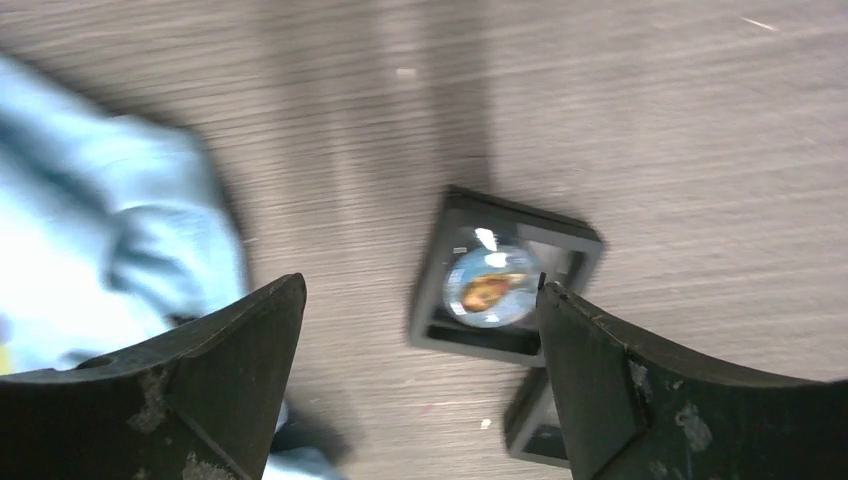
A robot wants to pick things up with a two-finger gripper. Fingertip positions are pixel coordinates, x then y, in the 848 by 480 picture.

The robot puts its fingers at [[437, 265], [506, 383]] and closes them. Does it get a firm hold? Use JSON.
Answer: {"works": false, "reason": "finger_hits_object"}

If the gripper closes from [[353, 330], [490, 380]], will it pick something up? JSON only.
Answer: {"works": false, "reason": "misses"}

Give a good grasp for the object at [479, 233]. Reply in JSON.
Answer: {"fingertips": [[398, 263], [555, 299]]}

